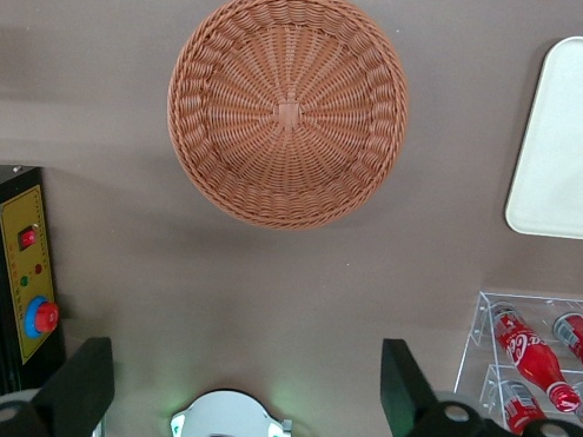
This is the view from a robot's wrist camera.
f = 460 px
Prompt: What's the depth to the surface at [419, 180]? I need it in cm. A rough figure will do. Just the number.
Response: 63

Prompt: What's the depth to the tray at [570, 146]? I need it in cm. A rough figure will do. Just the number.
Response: 61

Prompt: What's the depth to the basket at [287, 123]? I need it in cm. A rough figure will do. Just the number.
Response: 60

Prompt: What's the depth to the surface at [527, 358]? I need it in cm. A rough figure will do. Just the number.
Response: 60

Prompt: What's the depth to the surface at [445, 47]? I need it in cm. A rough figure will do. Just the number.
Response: 57

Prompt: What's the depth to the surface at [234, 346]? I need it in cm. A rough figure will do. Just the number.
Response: 73

